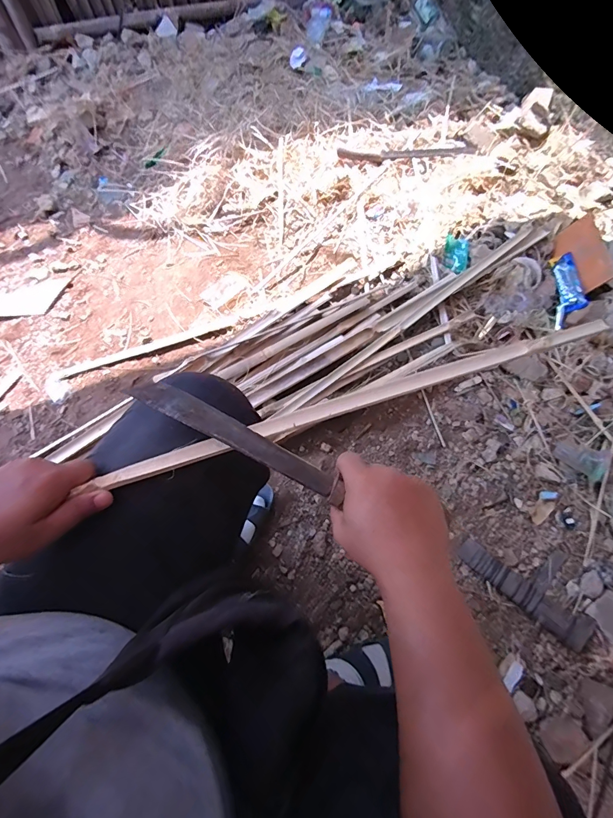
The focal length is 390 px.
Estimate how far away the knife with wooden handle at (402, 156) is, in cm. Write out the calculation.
Edge pixels: (336, 153), (467, 151)
Real size ≈ 38.0 cm
Apparent size = √((467 − 336)² + (153 − 151)²) = 131 px
Depth = focal length × real size / apparent size = 390 × 38.0 / 131 = 113.1 cm
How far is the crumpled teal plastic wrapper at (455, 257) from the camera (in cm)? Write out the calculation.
Edge pixels: (456, 238), (456, 275)
Real size ≈ 9.5 cm
Apparent size = 275 − 238 = 37 px
Depth = focal length × real size / apparent size = 390 × 9.5 / 37 = 100.1 cm
